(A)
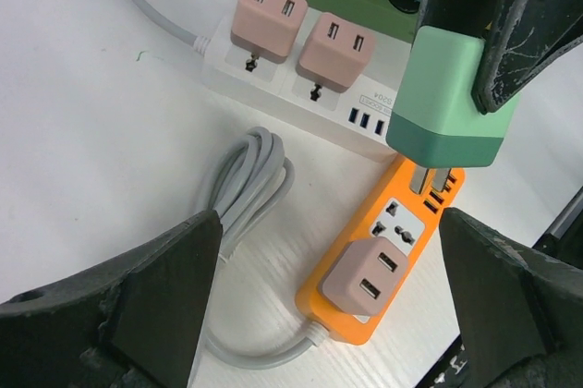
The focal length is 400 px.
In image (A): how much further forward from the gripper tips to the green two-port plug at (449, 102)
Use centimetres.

The green two-port plug at (449, 102): 1.6 centimeters.

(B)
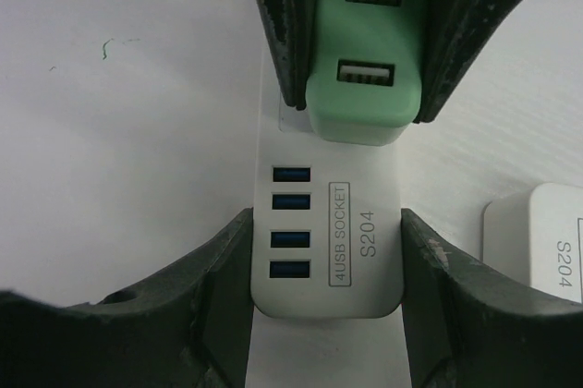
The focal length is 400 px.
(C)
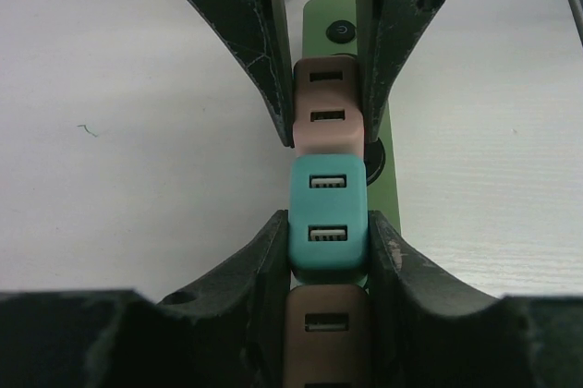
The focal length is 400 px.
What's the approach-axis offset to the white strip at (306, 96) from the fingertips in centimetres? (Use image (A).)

Around 13.9 centimeters forward.

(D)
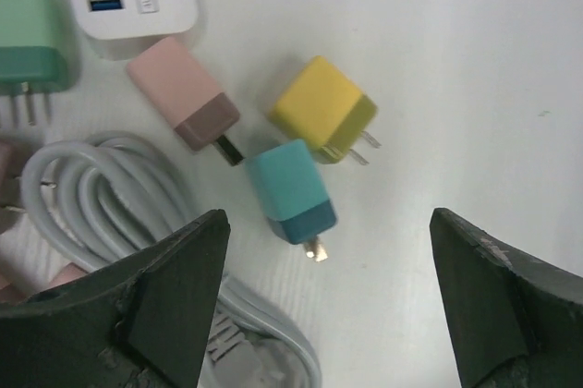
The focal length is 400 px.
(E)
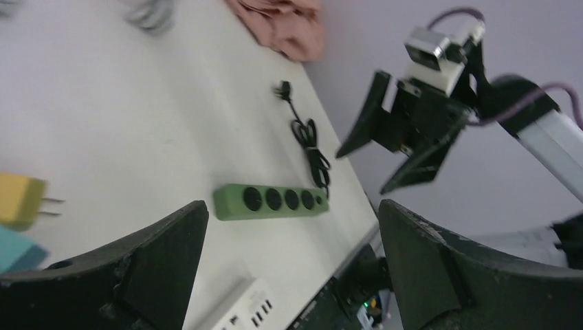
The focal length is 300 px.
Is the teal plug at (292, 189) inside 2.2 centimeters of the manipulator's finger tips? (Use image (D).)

no

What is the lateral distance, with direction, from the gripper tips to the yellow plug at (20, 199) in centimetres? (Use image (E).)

It's 21.7 centimeters left.

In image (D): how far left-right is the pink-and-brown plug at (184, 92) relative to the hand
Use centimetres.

About 6.1 centimeters left, I think.

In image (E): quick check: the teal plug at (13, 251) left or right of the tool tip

Left, as far as I can tell.

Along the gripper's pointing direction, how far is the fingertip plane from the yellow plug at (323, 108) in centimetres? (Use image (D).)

7.3 centimeters along the approach axis.

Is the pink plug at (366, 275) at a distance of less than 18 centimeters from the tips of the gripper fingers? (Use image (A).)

yes

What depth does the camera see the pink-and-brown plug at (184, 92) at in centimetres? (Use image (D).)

I'd estimate 16.7 centimeters.

